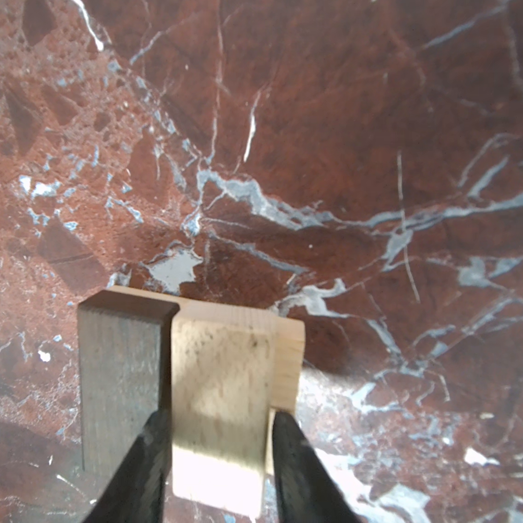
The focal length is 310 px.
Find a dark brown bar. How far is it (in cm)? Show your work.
Location: (120, 376)
Endpoints: (79, 381), (169, 391)
Apparent size = √((169 − 79)² + (391 − 381)²) = 91 px
Actual size ≈ 3.0 cm
Distance = focal length × actual size / apparent size = 310 × 3.0 / 91 = 10.2 cm
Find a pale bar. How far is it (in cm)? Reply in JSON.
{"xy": [219, 372], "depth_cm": 8.9}
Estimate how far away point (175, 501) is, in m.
0.141
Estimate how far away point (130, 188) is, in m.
0.117
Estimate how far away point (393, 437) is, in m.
0.110
